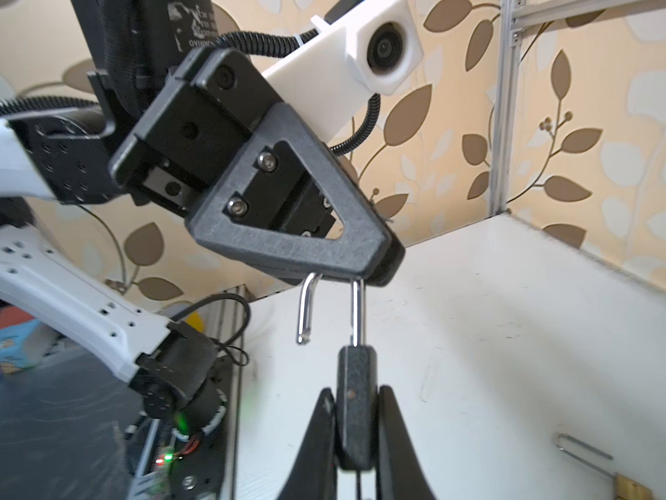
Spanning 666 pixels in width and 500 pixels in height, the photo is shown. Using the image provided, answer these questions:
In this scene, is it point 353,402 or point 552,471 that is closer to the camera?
point 353,402

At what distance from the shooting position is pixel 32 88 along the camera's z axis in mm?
491

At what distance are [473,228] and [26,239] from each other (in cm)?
79.0

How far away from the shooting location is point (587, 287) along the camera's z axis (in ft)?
1.531

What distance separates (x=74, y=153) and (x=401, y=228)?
26.29 inches

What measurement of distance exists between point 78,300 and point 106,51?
10.55 inches

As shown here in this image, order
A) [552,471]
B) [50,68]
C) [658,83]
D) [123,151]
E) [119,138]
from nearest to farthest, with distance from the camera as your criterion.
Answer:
[123,151] → [119,138] → [552,471] → [658,83] → [50,68]

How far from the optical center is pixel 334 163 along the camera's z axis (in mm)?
103

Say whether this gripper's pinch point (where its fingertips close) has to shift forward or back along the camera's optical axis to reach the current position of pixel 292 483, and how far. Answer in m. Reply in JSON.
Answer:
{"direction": "back", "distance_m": 0.035}

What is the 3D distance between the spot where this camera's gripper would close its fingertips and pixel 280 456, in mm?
353

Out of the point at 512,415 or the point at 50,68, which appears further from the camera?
the point at 50,68

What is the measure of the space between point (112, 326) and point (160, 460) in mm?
184

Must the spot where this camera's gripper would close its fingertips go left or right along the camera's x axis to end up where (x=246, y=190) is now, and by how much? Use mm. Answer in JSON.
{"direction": "left", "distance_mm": 42}

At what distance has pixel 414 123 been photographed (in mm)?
641

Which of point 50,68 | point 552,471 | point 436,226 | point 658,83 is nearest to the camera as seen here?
point 552,471

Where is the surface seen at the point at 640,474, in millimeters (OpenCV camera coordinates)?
(317, 218, 265)

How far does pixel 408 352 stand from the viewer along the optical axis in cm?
45.1

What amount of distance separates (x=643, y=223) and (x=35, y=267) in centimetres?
87.0

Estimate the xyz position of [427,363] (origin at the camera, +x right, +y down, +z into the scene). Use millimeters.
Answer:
(149, 166, 427)

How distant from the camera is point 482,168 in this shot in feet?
2.408

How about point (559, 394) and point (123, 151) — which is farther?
point (559, 394)

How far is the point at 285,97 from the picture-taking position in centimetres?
14.0

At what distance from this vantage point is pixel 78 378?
0.578 metres

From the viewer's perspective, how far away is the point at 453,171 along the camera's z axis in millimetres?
716

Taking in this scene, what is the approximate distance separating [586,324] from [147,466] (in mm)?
662

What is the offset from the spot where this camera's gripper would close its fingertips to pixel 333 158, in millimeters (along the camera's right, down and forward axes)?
(-7, -81, 11)

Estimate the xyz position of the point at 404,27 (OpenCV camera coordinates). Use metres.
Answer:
(0.035, -0.101, 0.130)
